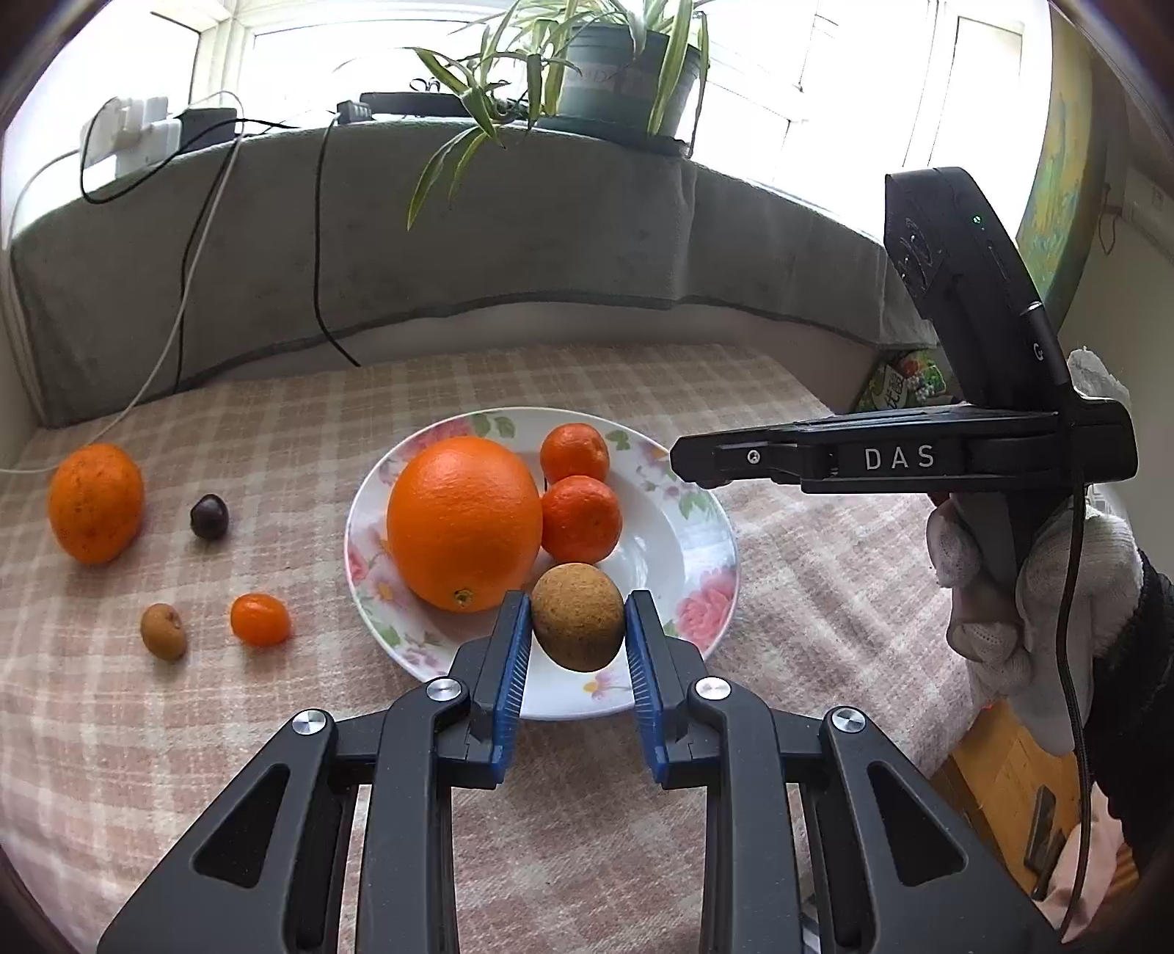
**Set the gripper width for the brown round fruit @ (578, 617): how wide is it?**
0.023 m

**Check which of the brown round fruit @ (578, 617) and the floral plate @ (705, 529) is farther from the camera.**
the floral plate

